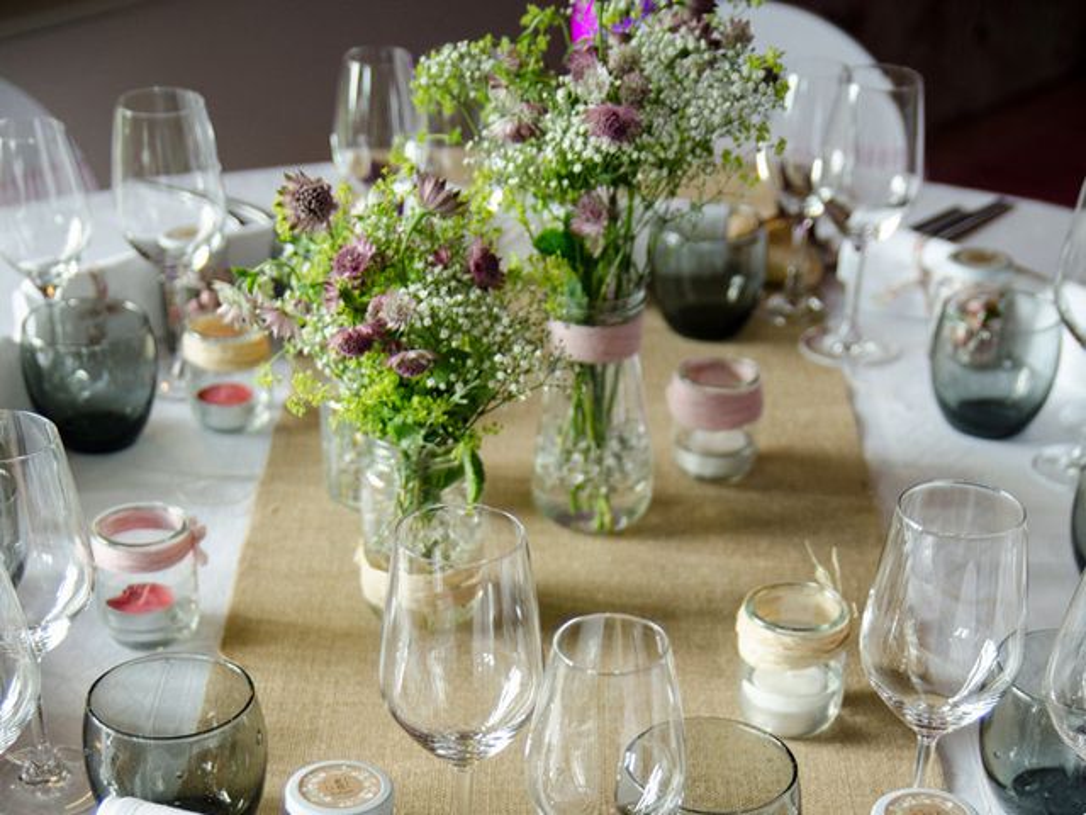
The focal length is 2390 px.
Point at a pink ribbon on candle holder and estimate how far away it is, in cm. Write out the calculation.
Location: (146, 550)
Edges: (90, 542), (206, 535)
Span in pixels = √((206 - 90)² + (542 - 535)²) = 116 px
True span ≈ 6.6 cm
Distance = focal length · true span / span in pixels = 2390 · 6.6 / 116 = 136.0 cm
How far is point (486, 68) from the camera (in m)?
1.407
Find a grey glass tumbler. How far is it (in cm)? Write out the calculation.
Location: (90, 370)
Edges: (67, 301), (119, 449)
Span in pixels = √((119 - 67)² + (449 - 301)²) = 157 px
True span ≈ 10.1 cm
Distance = focal length · true span / span in pixels = 2390 · 10.1 / 157 = 153.8 cm
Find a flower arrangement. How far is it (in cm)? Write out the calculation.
Location: (397, 314)
Edges: (279, 199), (496, 406)
Span in pixels = √((496 - 279)² + (406 - 199)²) = 300 px
True span ≈ 16.6 cm
Distance = focal length · true span / span in pixels = 2390 · 16.6 / 300 = 132.2 cm
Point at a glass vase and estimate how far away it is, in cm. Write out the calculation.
Location: (596, 423)
Edges: (587, 532), (606, 301)
Span in pixels = √((606 - 587)² + (532 - 301)²) = 232 px
True span ≈ 14.5 cm
Distance = focal length · true span / span in pixels = 2390 · 14.5 / 232 = 149.4 cm
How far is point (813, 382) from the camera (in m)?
1.711
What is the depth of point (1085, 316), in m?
1.544
